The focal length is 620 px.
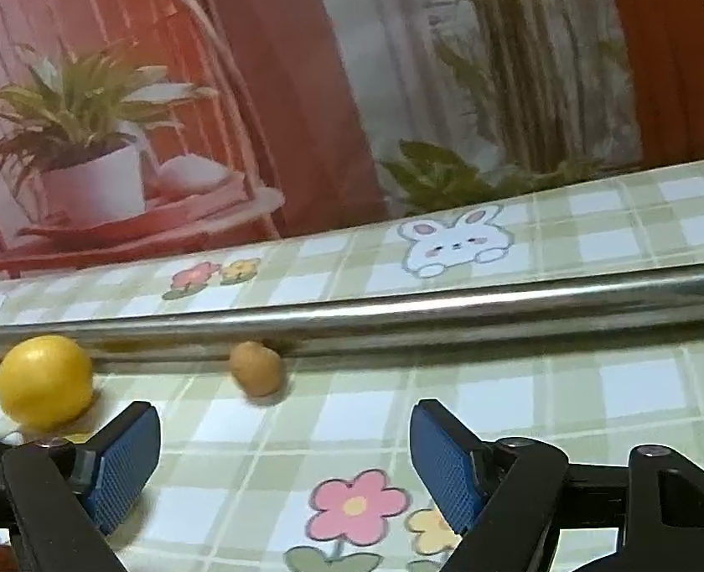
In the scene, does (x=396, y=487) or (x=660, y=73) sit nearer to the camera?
(x=396, y=487)

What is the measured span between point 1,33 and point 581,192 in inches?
25.19

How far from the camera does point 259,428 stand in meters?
0.299

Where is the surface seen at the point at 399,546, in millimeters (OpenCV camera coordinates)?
(19, 96, 219)

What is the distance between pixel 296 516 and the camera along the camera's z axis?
0.805ft

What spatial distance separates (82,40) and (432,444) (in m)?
0.650

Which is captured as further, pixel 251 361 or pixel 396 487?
pixel 251 361

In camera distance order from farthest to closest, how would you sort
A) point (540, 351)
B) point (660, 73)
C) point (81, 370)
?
point (660, 73) > point (81, 370) > point (540, 351)

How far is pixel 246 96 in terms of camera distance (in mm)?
632

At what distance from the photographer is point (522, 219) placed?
40.6 centimetres

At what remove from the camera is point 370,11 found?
0.568m

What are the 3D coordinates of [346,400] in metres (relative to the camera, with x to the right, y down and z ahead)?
(-0.002, 0.055, 0.300)

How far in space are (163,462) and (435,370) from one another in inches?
5.54

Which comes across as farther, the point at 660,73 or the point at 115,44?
the point at 115,44

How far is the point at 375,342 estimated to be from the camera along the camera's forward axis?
311 millimetres

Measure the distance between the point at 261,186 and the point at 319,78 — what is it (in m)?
0.142

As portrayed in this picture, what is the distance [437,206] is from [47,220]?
49.1 centimetres

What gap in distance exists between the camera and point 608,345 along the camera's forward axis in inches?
10.79

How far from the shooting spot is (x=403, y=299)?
309 mm

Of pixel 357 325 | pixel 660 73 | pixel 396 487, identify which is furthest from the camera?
pixel 660 73

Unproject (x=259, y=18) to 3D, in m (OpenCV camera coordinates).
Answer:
(-0.089, -0.266, 0.583)

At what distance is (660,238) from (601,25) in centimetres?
30.3

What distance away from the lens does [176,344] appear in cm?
35.5
